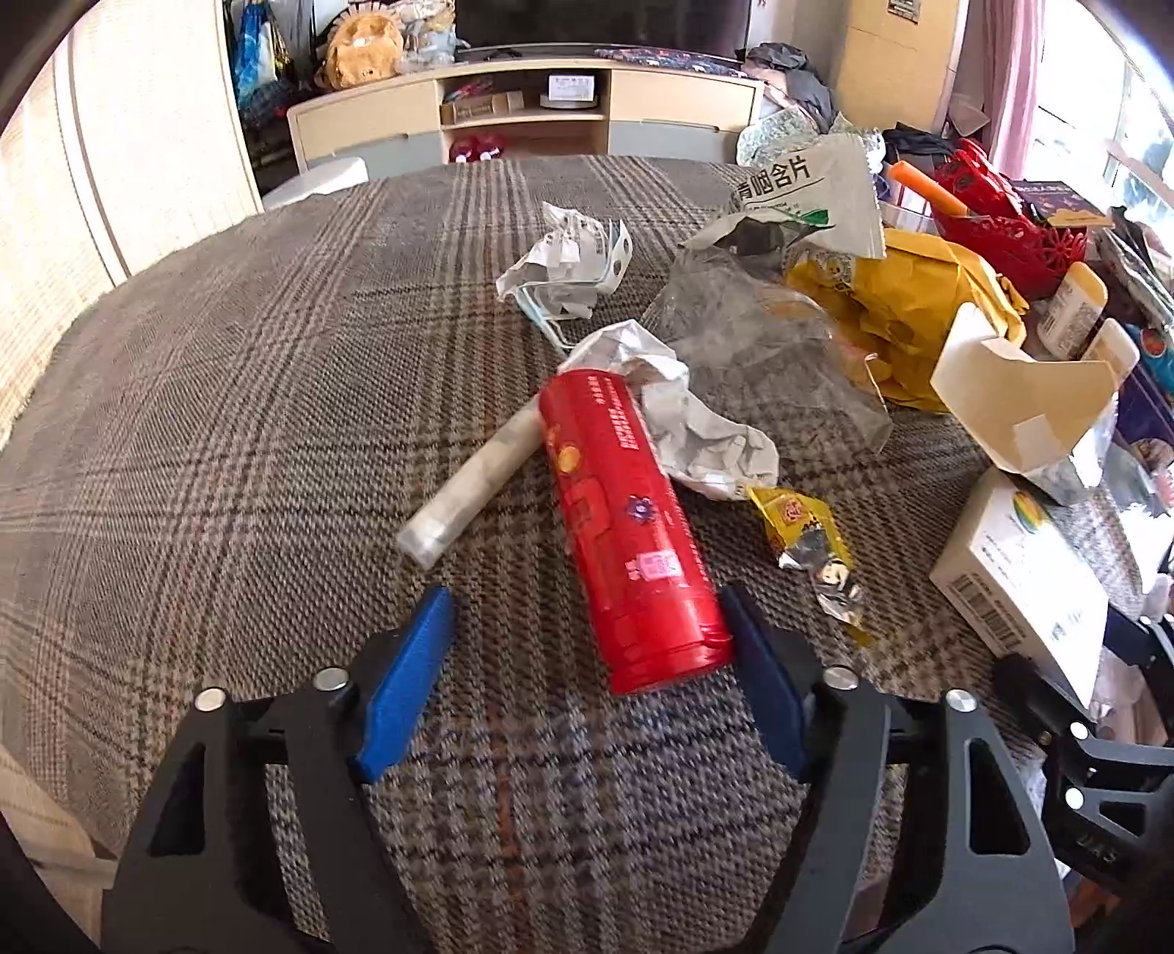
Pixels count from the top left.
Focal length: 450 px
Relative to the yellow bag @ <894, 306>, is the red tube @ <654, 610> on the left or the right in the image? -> left
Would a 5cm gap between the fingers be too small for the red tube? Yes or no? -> no
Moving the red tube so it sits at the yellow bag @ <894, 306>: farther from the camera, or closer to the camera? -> farther
